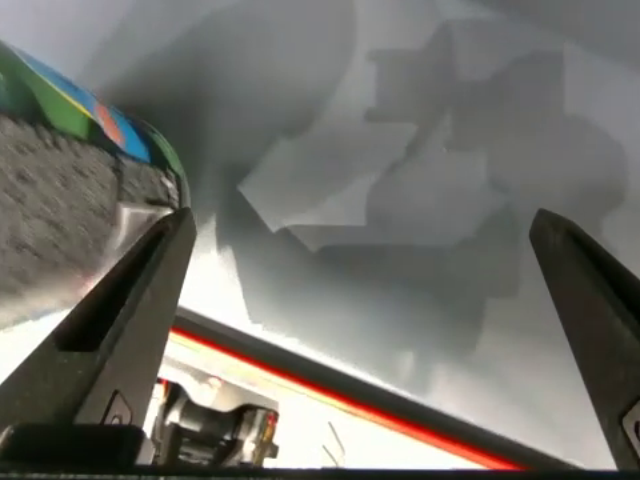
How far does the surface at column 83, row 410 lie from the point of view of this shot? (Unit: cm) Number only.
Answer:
6.8
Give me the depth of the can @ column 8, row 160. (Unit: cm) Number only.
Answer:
7.7
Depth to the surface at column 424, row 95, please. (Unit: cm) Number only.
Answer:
15.2
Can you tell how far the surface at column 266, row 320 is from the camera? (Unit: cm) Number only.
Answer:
15.1
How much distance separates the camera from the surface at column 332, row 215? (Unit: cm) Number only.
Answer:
15.1
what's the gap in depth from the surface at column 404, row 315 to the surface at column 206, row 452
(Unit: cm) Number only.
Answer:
70.5
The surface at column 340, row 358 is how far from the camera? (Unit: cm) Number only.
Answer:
15.1
